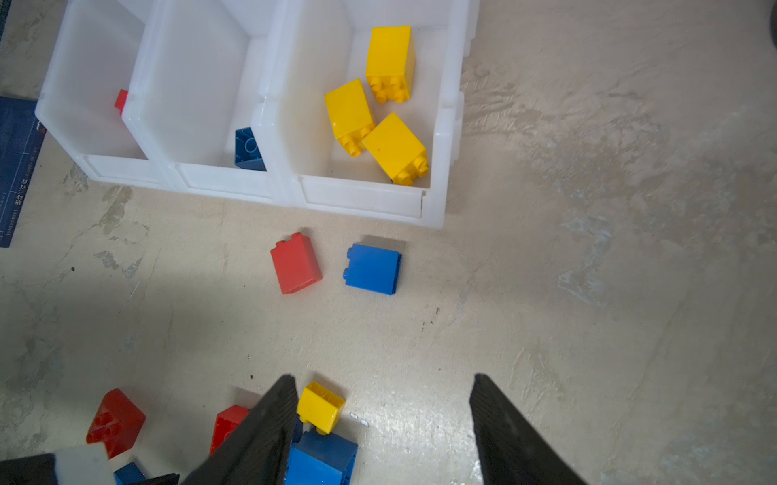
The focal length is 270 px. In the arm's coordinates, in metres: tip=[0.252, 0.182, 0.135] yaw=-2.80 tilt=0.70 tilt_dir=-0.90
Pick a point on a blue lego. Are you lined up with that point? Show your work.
Blue lego: at (370, 273)
Going straight down, the gripper lands at: (423, 339)
Offset right in the image ≈ -0.036 m
Offset up in the image ≈ 0.047 m
Image right, in the arm's axes = (cos(yaw), sin(yaw)) = (cos(-2.80), sin(-2.80)) = (-0.942, -0.335)
Image up, in the arm's axes = (-sin(yaw), cos(yaw)) = (0.335, -0.942)
Move = offset right * image right + offset up * image up = -0.036 * (-0.942, -0.335) + 0.047 * (0.335, -0.942) = (0.050, -0.032) m
Target = tip + move = (0.252, 0.182) + (0.050, -0.032) = (0.302, 0.150) m
Distance to move = sqrt(0.050^2 + (-0.032)^2) = 0.059 m
Lined up (within 0.02 m)? 0.059 >= 0.02, so no
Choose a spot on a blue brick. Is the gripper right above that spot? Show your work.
Blue brick: at (249, 160)
Going straight down, the gripper lands at: (423, 339)
Offset right in the image ≈ -0.149 m
Offset up in the image ≈ 0.145 m
Image right, in the arm's axes = (cos(yaw), sin(yaw)) = (cos(-2.80), sin(-2.80)) = (-0.942, -0.335)
Image up, in the arm's axes = (-sin(yaw), cos(yaw)) = (0.335, -0.942)
Move = offset right * image right + offset up * image up = -0.149 * (-0.942, -0.335) + 0.145 * (0.335, -0.942) = (0.189, -0.087) m
Target = tip + move = (0.252, 0.182) + (0.189, -0.087) = (0.441, 0.095) m
Distance to move = sqrt(0.189^2 + (-0.087)^2) = 0.208 m
Lined up (within 0.02 m)? 0.208 >= 0.02, so no
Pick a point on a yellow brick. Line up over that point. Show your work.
Yellow brick: at (392, 47)
Going straight down, the gripper lands at: (423, 339)
Offset right in the image ≈ -0.010 m
Offset up in the image ≈ 0.206 m
Image right, in the arm's axes = (cos(yaw), sin(yaw)) = (cos(-2.80), sin(-2.80)) = (-0.942, -0.335)
Image up, in the arm's axes = (-sin(yaw), cos(yaw)) = (0.335, -0.942)
Move = offset right * image right + offset up * image up = -0.010 * (-0.942, -0.335) + 0.206 * (0.335, -0.942) = (0.078, -0.191) m
Target = tip + move = (0.252, 0.182) + (0.078, -0.191) = (0.330, -0.009) m
Distance to move = sqrt(0.078^2 + (-0.191)^2) = 0.206 m
Lined up to begin with (within 0.02 m)? 0.206 >= 0.02, so no
